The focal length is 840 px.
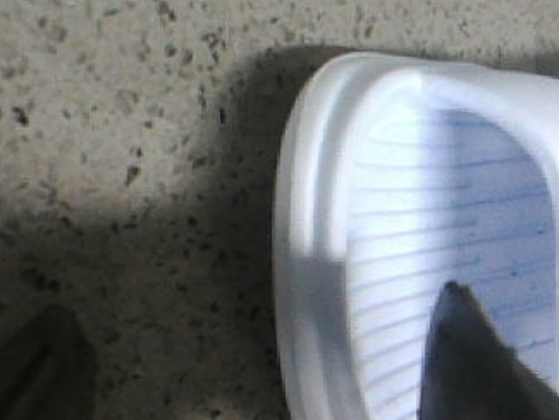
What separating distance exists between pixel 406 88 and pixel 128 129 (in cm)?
4.9

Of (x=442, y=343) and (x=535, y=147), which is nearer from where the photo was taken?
(x=442, y=343)

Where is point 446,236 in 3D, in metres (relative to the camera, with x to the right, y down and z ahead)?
(0.032, 0.005, 0.161)

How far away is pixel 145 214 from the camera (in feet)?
0.47

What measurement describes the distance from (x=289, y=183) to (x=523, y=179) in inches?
2.18

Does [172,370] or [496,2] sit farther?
[496,2]

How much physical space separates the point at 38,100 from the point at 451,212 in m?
0.08

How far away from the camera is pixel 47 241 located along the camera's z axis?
130mm

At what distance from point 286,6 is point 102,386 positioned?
0.08m

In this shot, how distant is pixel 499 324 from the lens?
16.6 cm

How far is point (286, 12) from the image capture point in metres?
0.16

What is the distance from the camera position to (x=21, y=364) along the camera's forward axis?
9.6cm

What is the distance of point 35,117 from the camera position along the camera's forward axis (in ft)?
0.42

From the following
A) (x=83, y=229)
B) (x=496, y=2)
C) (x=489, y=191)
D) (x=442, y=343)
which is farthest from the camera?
(x=496, y=2)

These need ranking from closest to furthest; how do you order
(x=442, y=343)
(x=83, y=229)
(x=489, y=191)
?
(x=442, y=343) → (x=83, y=229) → (x=489, y=191)

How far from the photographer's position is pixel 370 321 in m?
0.15

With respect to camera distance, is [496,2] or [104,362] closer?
[104,362]

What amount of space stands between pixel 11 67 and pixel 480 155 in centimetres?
8.8

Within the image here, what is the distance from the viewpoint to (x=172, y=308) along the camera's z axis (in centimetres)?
14.5

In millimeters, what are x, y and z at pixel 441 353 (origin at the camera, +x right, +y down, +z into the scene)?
(22, 19, 114)

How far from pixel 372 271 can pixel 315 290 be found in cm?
1.6

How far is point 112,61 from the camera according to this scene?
5.45 inches

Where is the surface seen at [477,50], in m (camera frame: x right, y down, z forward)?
(0.048, -0.039, 0.205)
